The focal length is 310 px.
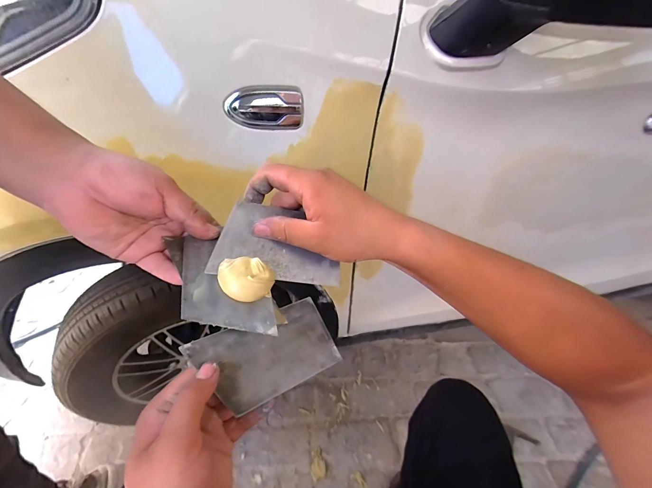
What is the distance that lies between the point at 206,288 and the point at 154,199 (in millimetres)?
88

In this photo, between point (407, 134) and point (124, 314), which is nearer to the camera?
point (407, 134)

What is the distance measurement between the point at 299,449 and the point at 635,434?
34.22 inches

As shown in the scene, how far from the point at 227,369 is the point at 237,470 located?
79.6cm

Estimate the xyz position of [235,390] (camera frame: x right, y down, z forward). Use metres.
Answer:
(-0.079, 0.128, 0.271)

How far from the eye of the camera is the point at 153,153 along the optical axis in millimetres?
451

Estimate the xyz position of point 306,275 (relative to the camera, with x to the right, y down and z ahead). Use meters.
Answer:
(-0.019, 0.032, 0.314)

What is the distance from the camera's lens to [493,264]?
11.13 inches

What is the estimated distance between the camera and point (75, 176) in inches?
9.57

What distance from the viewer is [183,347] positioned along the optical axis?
0.906 feet

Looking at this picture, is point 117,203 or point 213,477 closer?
point 213,477

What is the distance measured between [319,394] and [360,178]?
0.79 metres

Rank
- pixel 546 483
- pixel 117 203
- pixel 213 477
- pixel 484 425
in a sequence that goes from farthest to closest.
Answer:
pixel 546 483, pixel 484 425, pixel 117 203, pixel 213 477

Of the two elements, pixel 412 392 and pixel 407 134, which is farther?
pixel 412 392

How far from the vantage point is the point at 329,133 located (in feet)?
1.63

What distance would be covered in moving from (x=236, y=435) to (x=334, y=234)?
0.20 meters

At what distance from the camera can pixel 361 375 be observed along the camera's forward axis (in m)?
1.09

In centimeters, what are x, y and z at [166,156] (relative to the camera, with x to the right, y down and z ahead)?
(-23.4, -12.9, 45.6)

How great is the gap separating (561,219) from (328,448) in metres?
1.04

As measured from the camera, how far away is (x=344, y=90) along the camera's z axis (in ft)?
1.54

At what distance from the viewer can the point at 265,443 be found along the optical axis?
90.8 cm

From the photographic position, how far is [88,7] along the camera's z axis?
0.39 m

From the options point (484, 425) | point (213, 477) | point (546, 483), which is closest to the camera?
point (213, 477)
